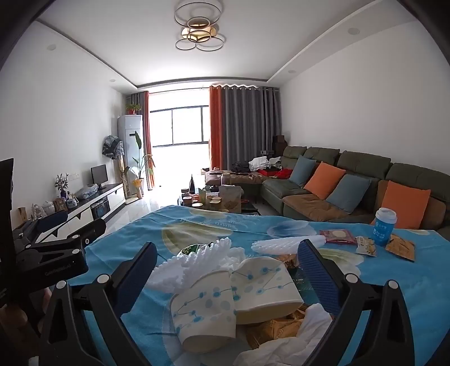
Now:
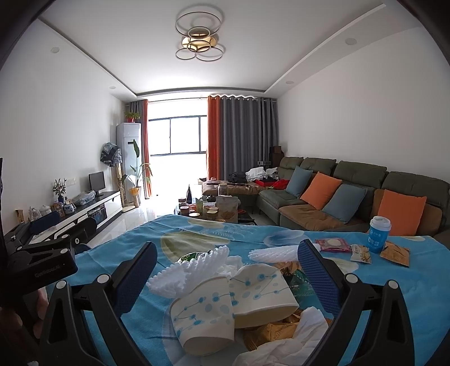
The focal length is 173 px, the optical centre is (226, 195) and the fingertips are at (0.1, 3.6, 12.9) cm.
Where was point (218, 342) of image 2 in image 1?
[218, 340]
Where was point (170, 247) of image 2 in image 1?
[171, 239]
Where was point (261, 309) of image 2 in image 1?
[263, 305]
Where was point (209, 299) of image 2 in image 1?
[209, 294]
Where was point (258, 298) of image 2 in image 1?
[261, 293]
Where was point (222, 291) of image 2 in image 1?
[223, 286]
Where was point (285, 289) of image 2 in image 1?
[289, 284]
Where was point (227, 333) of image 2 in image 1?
[227, 331]
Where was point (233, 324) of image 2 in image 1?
[234, 321]
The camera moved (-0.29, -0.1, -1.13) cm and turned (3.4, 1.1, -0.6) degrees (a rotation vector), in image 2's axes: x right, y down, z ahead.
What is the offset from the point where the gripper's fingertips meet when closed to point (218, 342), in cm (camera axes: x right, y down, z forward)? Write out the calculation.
Match in image 1: (218, 340)
Lens distortion: significant, but it mostly cancels in the depth
Corrected for the turn = (218, 340) rotated by (-3.4, -1.1, 0.6) degrees = (212, 358)
Parallax in y = 358 − 342 = 16 px
Pixels from centre = 358 − 195 = 163 px
Depth = (focal length × move down − pixels from centre × move ahead) / parallax = (173 × (-0.1) − 163 × (-1.13)) / 16 = (-17.3 − (-184.19)) / 16 = 166.89 / 16 = 10.4 cm
Right of the camera ≈ -0.7 cm
Down from the camera ≈ 12.2 cm
From the fingertips = (right, down, depth) − fingertips = (-0.7, 12.2, 10.4) − (0.1, 3.6, 12.9) = (-0.8, 8.6, -2.5) cm
If I closed now, would that point be between the fingertips? no
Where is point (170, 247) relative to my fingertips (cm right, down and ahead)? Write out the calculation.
Match in image 1: (171, 239)
Lens distortion: small
Corrected for the turn = (171, 239) rotated by (-3.4, -1.1, 0.6) degrees = (166, 250)
Parallax in x = 166 − 170 = -4 px, too small to triangulate
Depth ≈ 35.3 cm
Right of the camera ≈ -12.3 cm
Down from the camera ≈ 11.5 cm
From the fingertips = (right, down, depth) − fingertips = (-12.3, 11.5, 35.3) − (0.1, 3.6, 12.9) = (-12.4, 7.9, 22.4) cm
If I closed now, would that point be between the fingertips? no
